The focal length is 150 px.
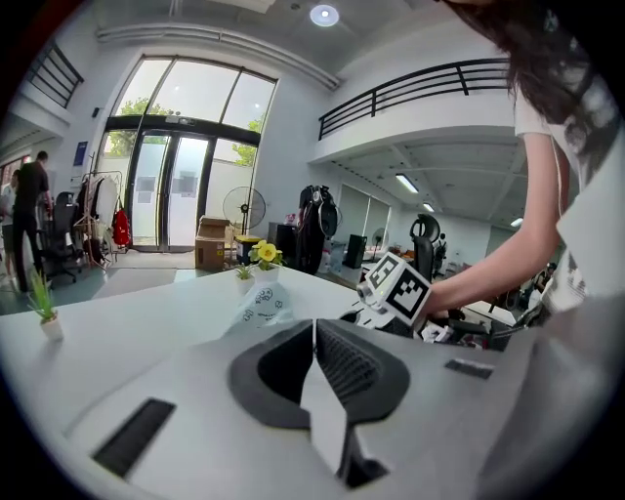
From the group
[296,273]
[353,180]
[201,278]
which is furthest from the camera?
[353,180]

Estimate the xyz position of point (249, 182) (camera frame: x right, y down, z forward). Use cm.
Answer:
(-136.3, -142.0, 284.3)

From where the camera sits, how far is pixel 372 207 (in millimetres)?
4741

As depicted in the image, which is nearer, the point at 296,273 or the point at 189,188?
the point at 296,273

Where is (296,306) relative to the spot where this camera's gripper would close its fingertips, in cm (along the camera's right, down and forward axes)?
(-5.8, 11.5, 30.2)

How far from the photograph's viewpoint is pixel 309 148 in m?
3.075

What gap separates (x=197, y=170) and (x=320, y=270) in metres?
3.220

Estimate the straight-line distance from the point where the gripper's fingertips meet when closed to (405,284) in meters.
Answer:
0.128

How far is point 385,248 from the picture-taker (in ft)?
17.347

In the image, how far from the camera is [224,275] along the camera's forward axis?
51.1cm

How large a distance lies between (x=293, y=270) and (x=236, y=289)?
294mm

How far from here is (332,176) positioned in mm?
3634

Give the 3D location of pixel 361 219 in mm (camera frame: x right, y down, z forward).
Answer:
(1582, -960, 4633)

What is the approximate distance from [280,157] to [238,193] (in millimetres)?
1188

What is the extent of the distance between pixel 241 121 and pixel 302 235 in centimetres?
285.0

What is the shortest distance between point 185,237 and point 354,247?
4142 millimetres

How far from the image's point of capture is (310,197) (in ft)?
6.589

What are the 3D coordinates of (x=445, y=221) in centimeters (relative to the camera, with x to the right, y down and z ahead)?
(471.0, -97.5, 415.6)

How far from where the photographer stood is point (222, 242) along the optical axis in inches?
83.45

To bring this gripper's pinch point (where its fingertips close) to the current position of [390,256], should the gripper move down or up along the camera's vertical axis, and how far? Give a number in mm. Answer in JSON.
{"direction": "up", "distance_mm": 41}

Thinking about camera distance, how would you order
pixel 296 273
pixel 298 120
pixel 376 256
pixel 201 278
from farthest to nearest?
1. pixel 376 256
2. pixel 298 120
3. pixel 296 273
4. pixel 201 278

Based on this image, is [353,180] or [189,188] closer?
[189,188]

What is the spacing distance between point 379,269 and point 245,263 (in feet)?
8.119

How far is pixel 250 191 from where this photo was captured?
263.7cm

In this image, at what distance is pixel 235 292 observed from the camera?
16.52 inches

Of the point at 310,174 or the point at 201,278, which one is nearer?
the point at 201,278

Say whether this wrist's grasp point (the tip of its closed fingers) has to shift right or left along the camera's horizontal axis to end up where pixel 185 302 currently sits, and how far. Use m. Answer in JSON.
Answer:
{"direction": "left", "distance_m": 0.353}
